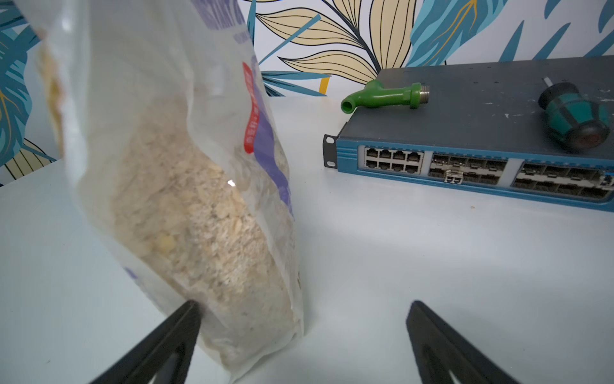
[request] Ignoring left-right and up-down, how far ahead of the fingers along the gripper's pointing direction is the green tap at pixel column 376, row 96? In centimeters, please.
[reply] 24.4
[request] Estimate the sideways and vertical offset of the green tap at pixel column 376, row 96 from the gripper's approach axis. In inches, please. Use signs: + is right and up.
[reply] (3.8, 2.4)
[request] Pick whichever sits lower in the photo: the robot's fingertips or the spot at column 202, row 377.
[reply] the spot at column 202, row 377
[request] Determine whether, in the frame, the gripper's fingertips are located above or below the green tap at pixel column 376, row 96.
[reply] below
